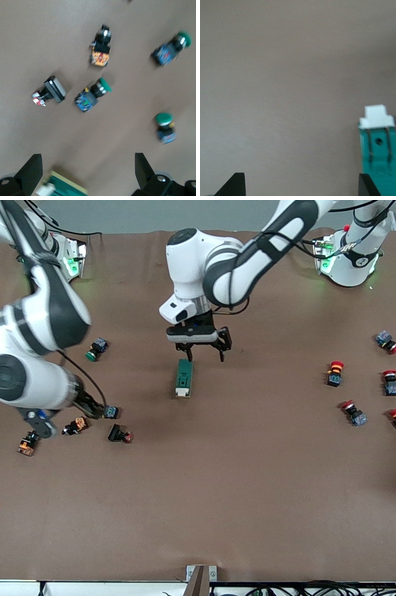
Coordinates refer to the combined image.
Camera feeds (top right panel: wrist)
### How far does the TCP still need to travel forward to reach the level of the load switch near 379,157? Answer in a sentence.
For the fingertips to be even with the load switch near 379,157, the arm must advance 0.062 meters.

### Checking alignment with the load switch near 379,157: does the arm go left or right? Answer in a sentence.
With the gripper as reference, the load switch near 379,157 sits to the right.

